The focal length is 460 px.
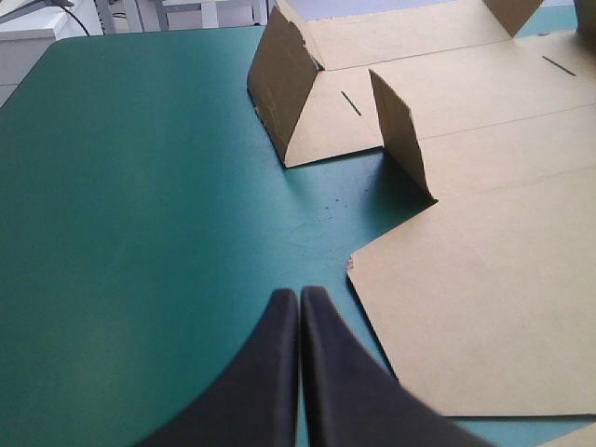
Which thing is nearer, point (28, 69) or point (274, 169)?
point (274, 169)

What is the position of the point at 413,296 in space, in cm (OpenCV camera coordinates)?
(8.4, 6.8, 32.9)

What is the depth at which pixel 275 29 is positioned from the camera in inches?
19.78

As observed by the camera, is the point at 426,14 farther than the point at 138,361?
Yes

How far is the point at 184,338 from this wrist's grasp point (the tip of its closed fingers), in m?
0.21

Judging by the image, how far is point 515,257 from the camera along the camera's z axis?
35.3 centimetres

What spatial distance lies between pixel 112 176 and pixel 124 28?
2342 mm

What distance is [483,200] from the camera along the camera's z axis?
1.318ft

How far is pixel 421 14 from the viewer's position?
0.72m

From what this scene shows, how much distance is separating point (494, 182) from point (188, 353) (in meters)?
0.30

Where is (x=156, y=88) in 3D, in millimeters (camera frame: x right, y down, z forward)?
(-170, -140, 574)

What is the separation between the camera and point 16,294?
13.45 inches

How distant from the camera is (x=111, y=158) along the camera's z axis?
466 mm

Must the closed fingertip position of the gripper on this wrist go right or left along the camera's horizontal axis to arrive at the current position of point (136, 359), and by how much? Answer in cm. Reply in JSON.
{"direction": "left", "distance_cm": 10.3}

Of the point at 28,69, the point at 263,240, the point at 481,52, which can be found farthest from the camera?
the point at 28,69

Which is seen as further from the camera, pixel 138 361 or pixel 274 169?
pixel 274 169

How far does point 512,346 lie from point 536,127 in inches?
10.87

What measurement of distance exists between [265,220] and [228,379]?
1.037 ft

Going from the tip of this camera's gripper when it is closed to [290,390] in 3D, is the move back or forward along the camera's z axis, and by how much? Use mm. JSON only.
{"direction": "back", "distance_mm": 43}

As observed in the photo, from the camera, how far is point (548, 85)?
548mm

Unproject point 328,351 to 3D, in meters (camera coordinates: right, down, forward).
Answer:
(0.006, 0.028, 0.085)

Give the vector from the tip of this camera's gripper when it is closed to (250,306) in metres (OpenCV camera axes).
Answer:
(-0.033, 0.044, 0.207)

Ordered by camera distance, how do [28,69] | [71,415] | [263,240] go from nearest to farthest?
[71,415]
[263,240]
[28,69]

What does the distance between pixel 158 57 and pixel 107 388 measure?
1.573 feet

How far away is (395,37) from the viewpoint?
66.2 centimetres

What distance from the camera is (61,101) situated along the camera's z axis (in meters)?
0.56

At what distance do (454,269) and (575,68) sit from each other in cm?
39.0
